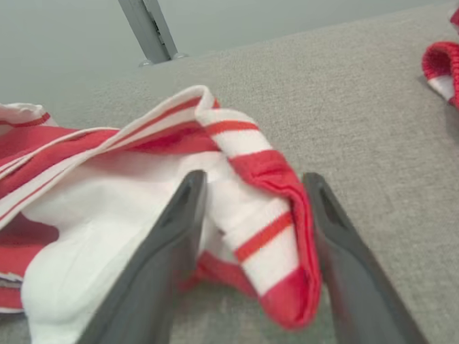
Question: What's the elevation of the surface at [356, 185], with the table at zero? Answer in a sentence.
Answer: It's 0 mm up.

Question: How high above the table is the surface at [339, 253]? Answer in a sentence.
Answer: Its height is 49 mm.

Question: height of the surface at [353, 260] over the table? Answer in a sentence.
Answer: Its height is 49 mm.

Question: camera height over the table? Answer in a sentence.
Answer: The camera is at 119 mm.

